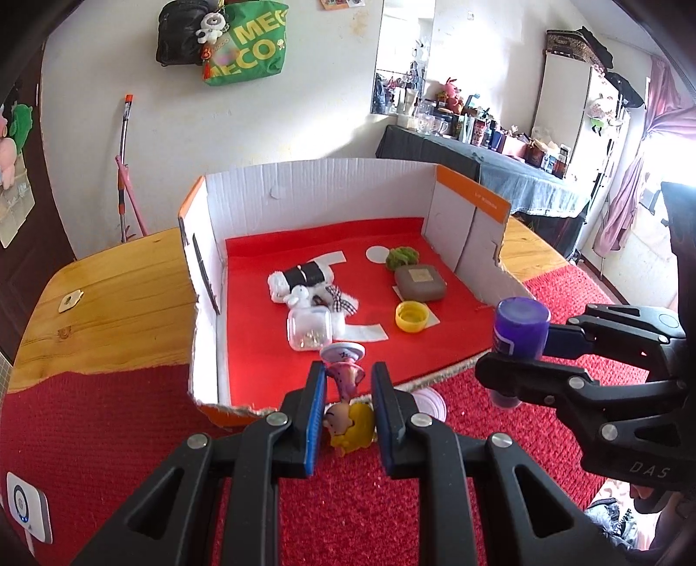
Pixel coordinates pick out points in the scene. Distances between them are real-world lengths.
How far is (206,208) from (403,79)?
1.356m

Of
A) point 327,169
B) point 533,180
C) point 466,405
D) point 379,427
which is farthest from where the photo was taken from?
point 533,180

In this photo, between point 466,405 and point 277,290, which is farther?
point 277,290

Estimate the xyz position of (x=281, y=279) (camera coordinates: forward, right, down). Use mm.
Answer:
(243, -63, -21)

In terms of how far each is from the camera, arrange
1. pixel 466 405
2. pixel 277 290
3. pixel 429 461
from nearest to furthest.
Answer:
pixel 429 461
pixel 466 405
pixel 277 290

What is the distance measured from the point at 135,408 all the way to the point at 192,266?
13.1 centimetres

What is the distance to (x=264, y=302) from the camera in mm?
248

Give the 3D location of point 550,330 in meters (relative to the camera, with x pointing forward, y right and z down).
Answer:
(0.108, 0.104, 0.015)

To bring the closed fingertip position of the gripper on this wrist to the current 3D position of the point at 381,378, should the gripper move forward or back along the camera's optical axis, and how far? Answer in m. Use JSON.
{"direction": "back", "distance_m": 0.025}

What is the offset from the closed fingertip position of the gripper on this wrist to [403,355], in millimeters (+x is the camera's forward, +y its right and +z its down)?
(84, 45, 9)

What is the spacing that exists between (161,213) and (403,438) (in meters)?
1.467

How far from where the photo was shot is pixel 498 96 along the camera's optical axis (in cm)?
111.1

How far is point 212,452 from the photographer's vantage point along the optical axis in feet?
0.205

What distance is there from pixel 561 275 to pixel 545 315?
379 mm

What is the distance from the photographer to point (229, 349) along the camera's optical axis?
0.671ft

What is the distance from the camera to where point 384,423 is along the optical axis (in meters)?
0.081

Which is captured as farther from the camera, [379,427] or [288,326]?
[288,326]

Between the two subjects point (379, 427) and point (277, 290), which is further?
point (277, 290)

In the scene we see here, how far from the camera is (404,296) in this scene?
0.261m

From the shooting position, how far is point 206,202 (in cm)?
23.4

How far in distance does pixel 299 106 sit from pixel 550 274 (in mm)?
1200

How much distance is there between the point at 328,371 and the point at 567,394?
103mm

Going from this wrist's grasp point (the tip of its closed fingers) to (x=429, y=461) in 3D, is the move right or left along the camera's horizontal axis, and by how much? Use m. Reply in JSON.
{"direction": "right", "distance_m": 0.022}

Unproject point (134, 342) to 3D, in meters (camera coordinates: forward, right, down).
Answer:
(0.204, -0.217, 0.041)

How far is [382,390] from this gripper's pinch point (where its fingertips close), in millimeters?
35

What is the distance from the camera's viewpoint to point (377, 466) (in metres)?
0.153

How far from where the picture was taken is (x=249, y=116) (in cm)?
92.9
